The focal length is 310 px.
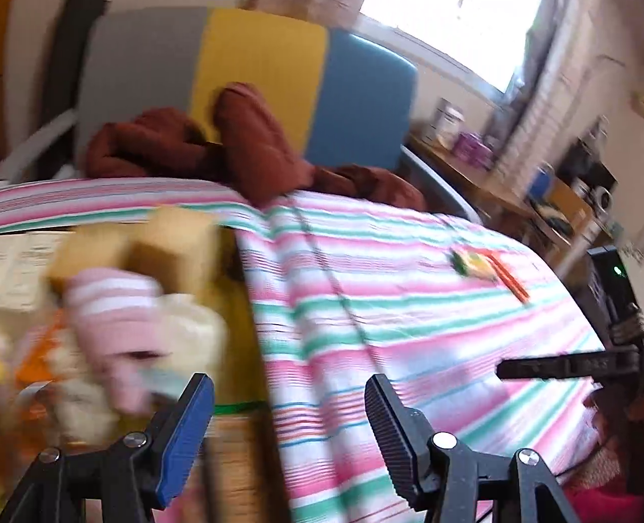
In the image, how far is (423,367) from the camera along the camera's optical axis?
0.957 ft

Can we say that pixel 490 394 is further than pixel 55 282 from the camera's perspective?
Yes

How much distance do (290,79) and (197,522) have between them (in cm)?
100.8

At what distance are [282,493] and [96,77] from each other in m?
1.052

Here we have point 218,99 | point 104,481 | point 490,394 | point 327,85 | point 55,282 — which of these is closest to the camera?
point 104,481

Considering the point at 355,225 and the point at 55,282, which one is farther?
the point at 355,225

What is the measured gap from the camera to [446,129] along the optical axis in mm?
1236

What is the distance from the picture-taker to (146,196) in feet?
1.212

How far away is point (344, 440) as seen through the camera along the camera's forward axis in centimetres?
20.2

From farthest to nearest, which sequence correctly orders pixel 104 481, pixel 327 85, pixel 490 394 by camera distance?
pixel 327 85, pixel 490 394, pixel 104 481

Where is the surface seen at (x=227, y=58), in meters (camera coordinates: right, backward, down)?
(-0.252, -0.739, -0.609)

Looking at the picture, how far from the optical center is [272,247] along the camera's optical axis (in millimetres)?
377

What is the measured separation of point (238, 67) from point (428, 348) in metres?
0.879

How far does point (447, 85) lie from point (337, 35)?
0.736 m

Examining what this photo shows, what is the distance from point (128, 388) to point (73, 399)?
0.148 feet

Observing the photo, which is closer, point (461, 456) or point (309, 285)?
point (461, 456)

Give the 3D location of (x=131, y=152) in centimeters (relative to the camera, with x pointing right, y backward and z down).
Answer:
(-28.4, -39.1, -17.8)

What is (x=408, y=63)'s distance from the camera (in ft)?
3.101

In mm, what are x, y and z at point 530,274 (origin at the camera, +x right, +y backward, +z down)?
(515, -638, 16)

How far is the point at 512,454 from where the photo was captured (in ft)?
0.761

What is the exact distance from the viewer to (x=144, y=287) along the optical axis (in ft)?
0.522

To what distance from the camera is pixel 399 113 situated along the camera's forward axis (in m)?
1.004

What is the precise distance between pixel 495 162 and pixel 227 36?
1476 mm
